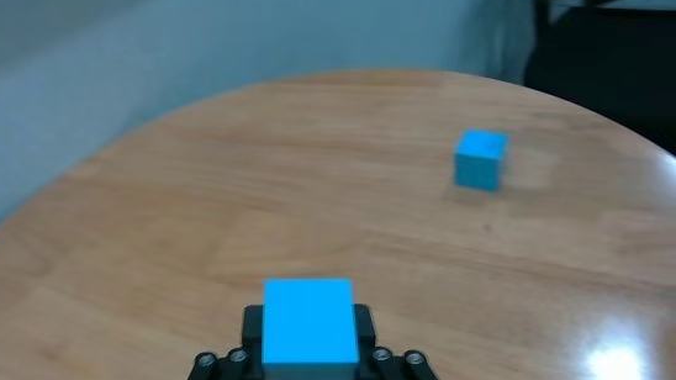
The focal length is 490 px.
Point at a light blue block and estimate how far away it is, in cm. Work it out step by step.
Position in the image: (310, 338)
Opposite edges: (263, 337), (355, 337)
Size in the image = 355 - 263 = 92 px
Actual size: about 2.8 cm
Depth = focal length * actual size / size in the image = 490 * 2.8 / 92 = 14.9 cm
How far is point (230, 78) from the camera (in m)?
0.653
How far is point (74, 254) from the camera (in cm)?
40.8
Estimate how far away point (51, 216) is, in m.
0.462
